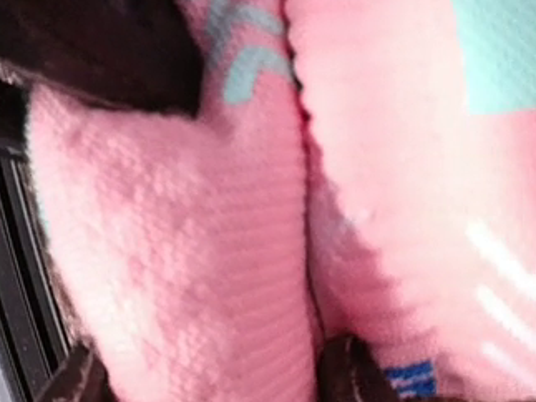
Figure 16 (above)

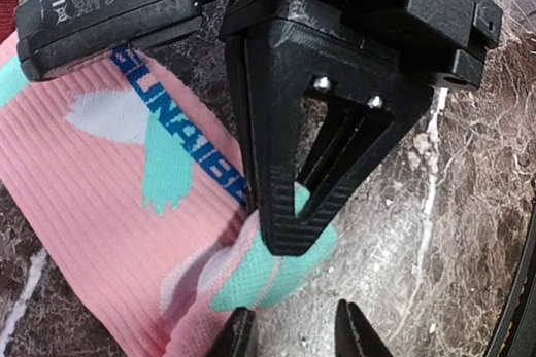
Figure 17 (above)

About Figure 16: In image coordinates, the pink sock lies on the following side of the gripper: right.
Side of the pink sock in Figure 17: left.
